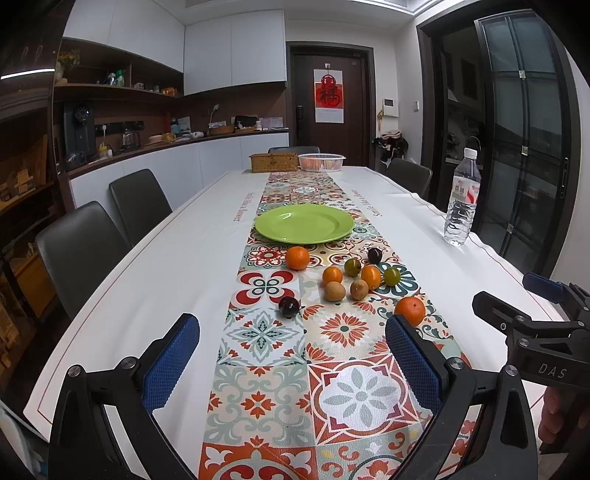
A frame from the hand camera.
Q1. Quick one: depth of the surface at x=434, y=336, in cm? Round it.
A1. 23cm

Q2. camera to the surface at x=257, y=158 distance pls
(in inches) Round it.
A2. 46in

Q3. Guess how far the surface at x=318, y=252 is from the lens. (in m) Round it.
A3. 0.42m

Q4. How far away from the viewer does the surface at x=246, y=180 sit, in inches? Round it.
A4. 41in

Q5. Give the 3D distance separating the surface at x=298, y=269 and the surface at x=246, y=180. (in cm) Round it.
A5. 80cm

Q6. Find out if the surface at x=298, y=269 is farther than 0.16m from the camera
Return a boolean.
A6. true

